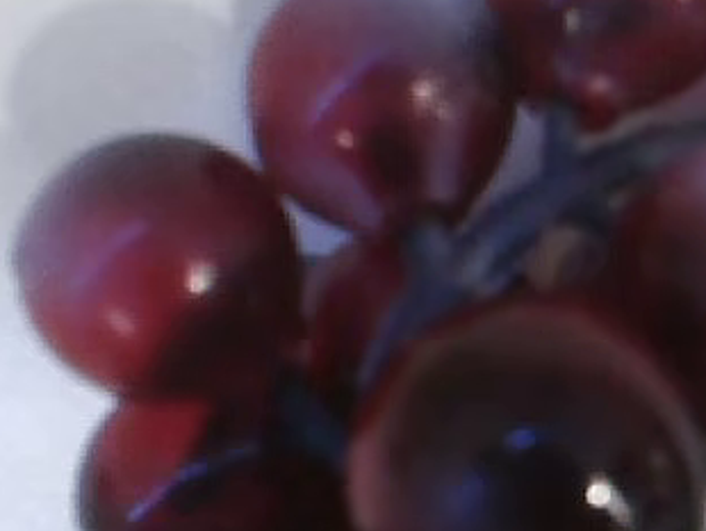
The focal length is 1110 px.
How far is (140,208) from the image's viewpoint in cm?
8.2

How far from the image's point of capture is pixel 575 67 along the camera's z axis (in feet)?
0.276

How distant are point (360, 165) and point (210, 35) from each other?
2.6 centimetres

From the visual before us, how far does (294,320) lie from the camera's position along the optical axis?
8.7 centimetres

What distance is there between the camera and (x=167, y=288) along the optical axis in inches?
3.18

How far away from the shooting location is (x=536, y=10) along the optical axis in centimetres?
8.5

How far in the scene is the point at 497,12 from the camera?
3.51 inches

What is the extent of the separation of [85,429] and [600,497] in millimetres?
68

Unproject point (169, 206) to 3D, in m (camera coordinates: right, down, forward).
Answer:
(-0.013, -0.004, 0.082)

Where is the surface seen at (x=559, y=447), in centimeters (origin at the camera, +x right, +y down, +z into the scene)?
(1.2, 1.0, 6.3)

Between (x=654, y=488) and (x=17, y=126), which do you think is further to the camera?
(x=17, y=126)

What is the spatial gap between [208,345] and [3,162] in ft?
0.116

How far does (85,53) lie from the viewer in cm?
10.2

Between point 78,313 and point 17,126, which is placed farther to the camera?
point 17,126

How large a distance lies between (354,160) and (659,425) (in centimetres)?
3.1

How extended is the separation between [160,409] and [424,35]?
3.5cm

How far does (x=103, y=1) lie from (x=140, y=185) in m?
0.025

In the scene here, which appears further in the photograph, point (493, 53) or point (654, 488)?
point (493, 53)

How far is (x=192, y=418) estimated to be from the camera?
86 mm

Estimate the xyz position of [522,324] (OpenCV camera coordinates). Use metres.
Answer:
(0.010, 0.004, 0.068)

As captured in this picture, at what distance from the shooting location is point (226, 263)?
0.082 meters
